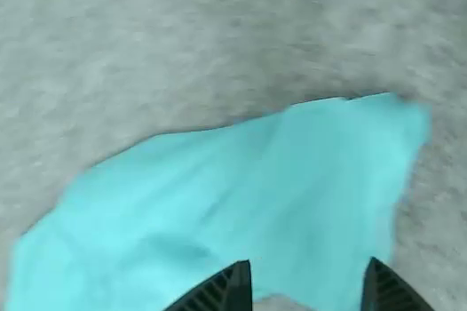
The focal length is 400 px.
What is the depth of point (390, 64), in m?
0.279
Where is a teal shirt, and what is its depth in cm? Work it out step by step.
Location: (233, 212)
Edge pixels: (14, 249), (397, 201)
Span in pixels = sqrt((397 - 14)**2 + (249 - 201)**2) = 386 px
True span ~ 28.6 cm
Distance from the camera = focal length * true span / span in pixels = 400 * 28.6 / 386 = 29.6 cm
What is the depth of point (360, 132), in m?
0.261
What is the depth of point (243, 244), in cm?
27.7
